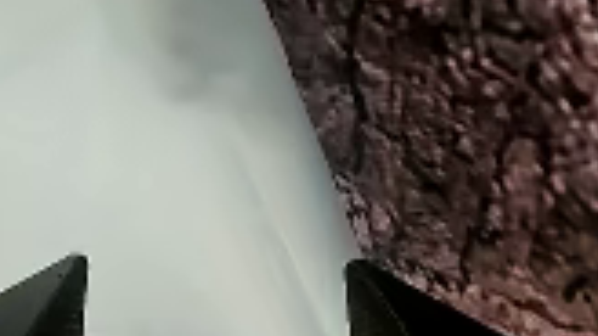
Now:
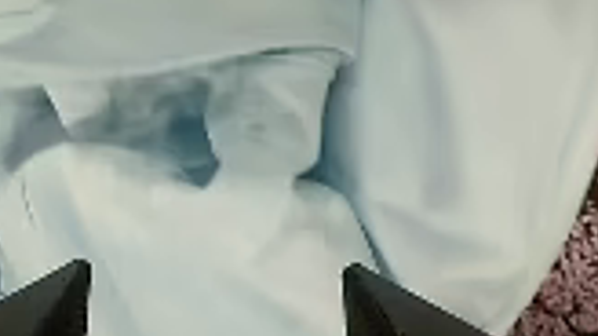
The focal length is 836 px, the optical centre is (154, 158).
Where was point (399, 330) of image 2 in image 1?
on the gripper
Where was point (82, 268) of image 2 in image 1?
on the gripper
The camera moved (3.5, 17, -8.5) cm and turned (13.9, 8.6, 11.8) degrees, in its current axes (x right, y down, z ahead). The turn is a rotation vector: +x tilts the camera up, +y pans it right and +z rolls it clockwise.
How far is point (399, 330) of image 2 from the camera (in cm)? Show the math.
Match in image 1: it moves with the camera, so can't triangulate
Depth ≈ 13.4 cm
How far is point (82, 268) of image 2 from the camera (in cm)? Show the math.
Match in image 1: it moves with the camera, so can't triangulate
Depth ≈ 16.3 cm
